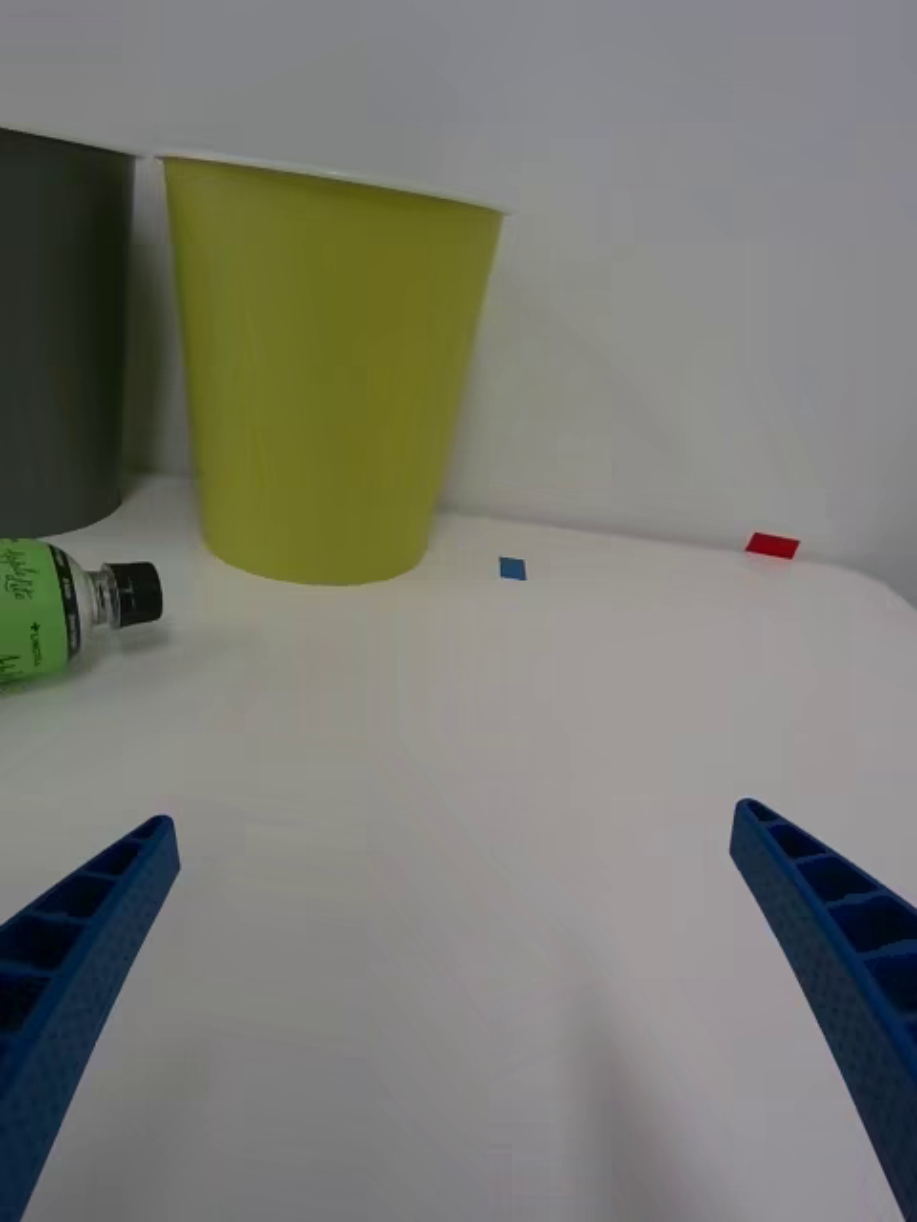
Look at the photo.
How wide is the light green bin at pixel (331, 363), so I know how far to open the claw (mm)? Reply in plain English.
To fit around the light green bin at pixel (331, 363), the fingers should spread 169 millimetres.
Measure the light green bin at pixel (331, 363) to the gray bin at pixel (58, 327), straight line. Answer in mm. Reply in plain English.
Going straight from the light green bin at pixel (331, 363) to the gray bin at pixel (58, 327) covers 165 millimetres.
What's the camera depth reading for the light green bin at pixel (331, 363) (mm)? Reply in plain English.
The depth of the light green bin at pixel (331, 363) is 406 millimetres.
